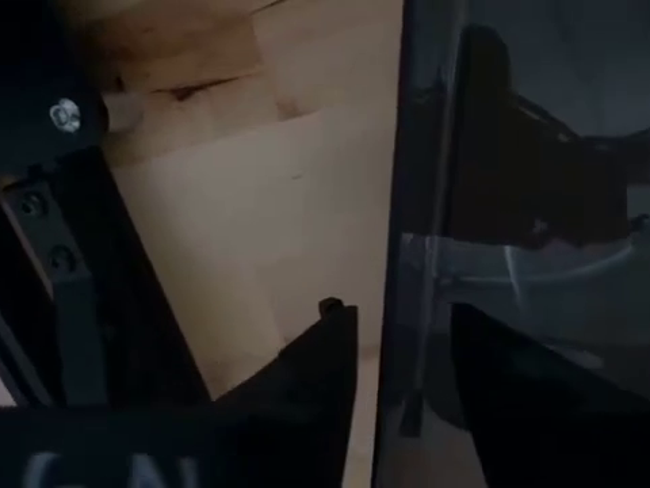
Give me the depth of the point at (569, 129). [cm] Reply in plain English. Seen from the camera, the point at (569, 129) lies at a depth of 12.1 centimeters.
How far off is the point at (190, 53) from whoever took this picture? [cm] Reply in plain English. The point at (190, 53) appears at a camera distance of 14.0 centimeters.
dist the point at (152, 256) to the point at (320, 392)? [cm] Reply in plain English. The distance from the point at (152, 256) to the point at (320, 392) is 12.5 centimeters.
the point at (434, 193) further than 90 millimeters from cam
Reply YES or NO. YES
